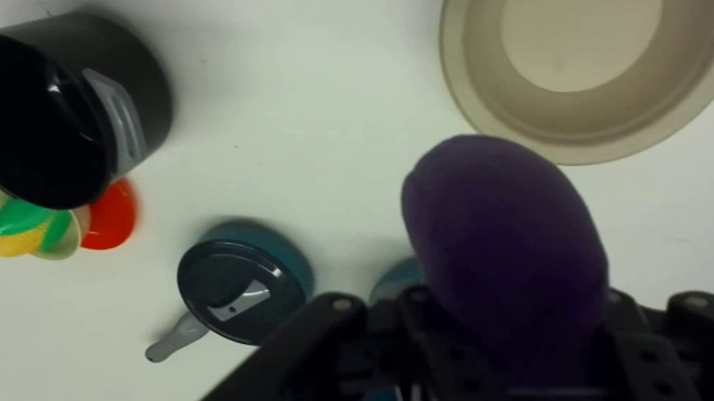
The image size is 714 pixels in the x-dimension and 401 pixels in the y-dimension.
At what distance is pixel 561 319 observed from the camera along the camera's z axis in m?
0.117

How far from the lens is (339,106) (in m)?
0.368

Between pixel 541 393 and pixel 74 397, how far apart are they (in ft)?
2.228

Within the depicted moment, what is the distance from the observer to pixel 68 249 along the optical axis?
1.458 feet

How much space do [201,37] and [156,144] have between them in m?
0.081

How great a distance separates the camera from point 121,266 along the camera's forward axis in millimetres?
497

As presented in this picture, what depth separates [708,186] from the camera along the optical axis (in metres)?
0.346

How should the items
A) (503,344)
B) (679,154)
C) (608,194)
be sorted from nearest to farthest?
(503,344) < (679,154) < (608,194)

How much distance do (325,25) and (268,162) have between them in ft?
0.378

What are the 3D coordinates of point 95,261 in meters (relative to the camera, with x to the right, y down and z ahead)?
(-0.244, 0.058, 0.499)

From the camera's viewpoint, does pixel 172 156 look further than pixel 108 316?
No

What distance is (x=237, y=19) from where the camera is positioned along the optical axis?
1.148ft

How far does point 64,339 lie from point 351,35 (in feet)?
1.523

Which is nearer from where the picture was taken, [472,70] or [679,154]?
[472,70]

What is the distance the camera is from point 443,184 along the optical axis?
0.459 ft

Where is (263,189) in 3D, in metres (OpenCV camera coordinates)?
(-0.073, -0.008, 0.418)

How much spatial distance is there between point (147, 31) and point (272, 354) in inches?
12.82

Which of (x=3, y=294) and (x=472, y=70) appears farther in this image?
(x=3, y=294)

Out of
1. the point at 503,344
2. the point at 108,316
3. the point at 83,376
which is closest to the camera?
the point at 503,344

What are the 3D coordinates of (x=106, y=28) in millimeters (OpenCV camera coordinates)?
(-165, -113, 355)

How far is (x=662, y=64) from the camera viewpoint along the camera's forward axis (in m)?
0.299

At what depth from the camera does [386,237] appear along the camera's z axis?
0.420 meters

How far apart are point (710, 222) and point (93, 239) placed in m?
0.481
